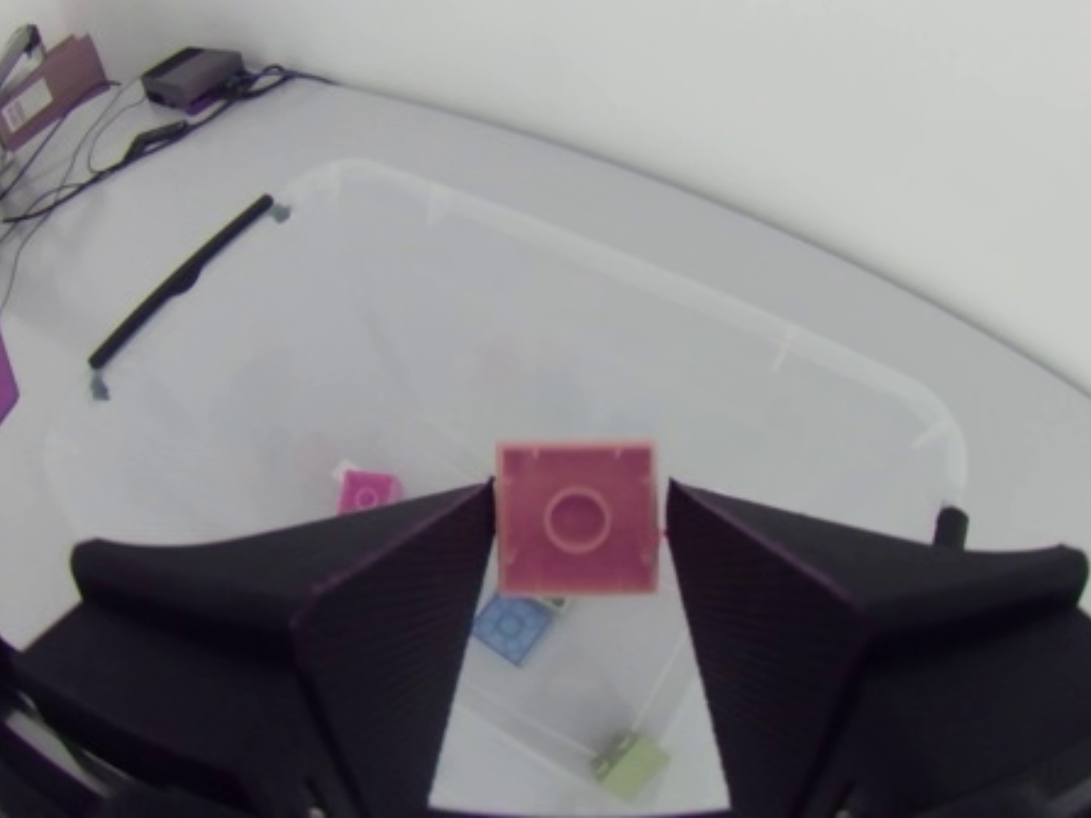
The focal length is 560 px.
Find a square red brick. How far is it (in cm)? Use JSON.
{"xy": [574, 521], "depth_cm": 12.2}
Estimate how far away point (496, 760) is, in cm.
22.3
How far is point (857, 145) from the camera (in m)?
0.387
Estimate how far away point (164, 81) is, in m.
0.618
